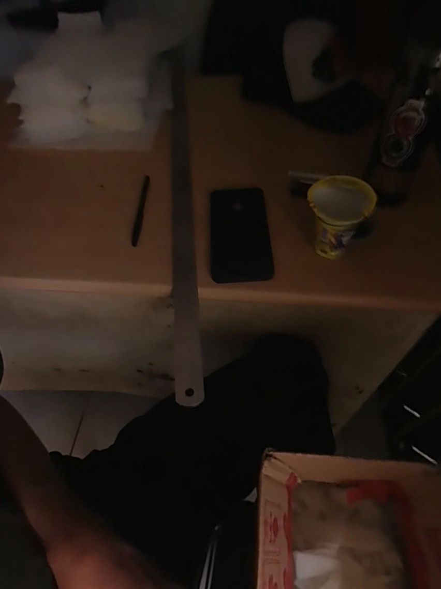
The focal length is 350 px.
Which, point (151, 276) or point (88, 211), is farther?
point (88, 211)

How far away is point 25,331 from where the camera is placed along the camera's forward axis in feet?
2.098

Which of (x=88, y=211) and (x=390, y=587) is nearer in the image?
(x=390, y=587)

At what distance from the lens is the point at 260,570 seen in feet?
0.972

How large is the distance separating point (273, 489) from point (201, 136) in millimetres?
607

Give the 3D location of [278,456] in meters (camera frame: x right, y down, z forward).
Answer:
(0.058, 0.161, 0.344)

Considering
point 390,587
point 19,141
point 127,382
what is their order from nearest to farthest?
1. point 390,587
2. point 19,141
3. point 127,382

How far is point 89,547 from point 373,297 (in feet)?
1.224

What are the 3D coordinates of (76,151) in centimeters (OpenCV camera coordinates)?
(-25.0, -24.8, 60.0)

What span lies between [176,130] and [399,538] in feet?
2.343

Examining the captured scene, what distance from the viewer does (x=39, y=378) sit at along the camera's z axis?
2.935 ft

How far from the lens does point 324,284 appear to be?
421mm

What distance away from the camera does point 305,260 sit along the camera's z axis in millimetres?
439

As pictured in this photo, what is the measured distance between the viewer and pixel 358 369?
613 millimetres

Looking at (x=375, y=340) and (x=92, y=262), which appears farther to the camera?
(x=375, y=340)

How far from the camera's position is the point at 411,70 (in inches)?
14.62

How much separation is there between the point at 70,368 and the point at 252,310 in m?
0.551

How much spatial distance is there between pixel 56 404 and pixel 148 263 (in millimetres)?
750

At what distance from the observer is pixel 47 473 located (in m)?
0.297

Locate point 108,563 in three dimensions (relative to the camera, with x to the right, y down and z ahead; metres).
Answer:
(-0.077, 0.186, 0.240)

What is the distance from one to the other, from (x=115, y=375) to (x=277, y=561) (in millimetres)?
605

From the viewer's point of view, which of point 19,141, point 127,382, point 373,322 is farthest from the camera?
point 127,382

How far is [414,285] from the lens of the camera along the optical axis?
1.382ft
